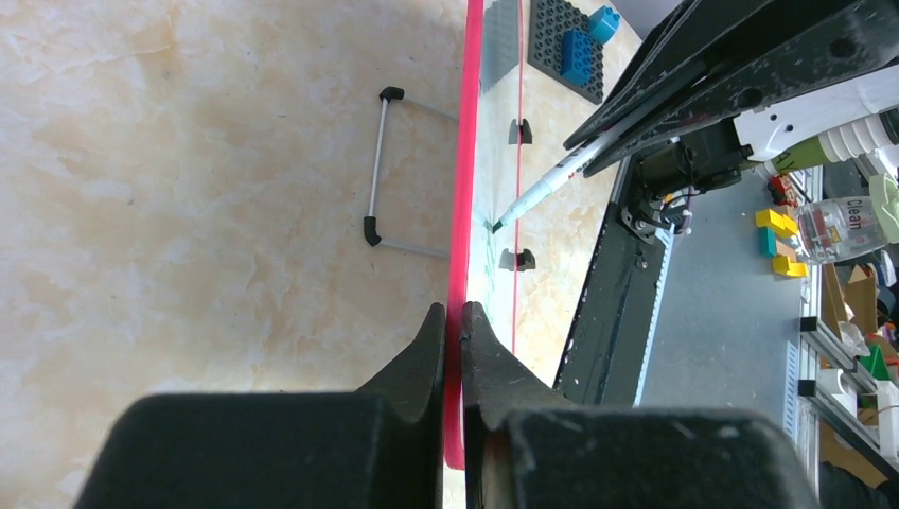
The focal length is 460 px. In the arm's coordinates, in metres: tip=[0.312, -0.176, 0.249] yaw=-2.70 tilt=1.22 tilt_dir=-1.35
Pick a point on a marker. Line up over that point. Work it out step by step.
Marker: at (569, 167)
Going straight down, the gripper lands at: (296, 357)
Error right in the picture ≈ 0.075 m
Error up in the picture ≈ 0.082 m
Picture right, in the arm's axes = (cos(yaw), sin(yaw)) = (cos(-2.70), sin(-2.70)) = (-0.904, -0.427)
Picture up, in the arm's axes = (-sin(yaw), cos(yaw)) = (0.427, -0.904)
Move = error right · picture right + error up · picture up = 0.075 · (-0.904, -0.427) + 0.082 · (0.427, -0.904) = (-0.033, -0.106) m
New position = tip + move = (0.312, -0.176) + (-0.033, -0.106) = (0.279, -0.282) m
Length of the move = √((-0.033)² + (-0.106)²) = 0.111 m
Already lined up (within 0.02 m)? 0.111 ≥ 0.02, so no
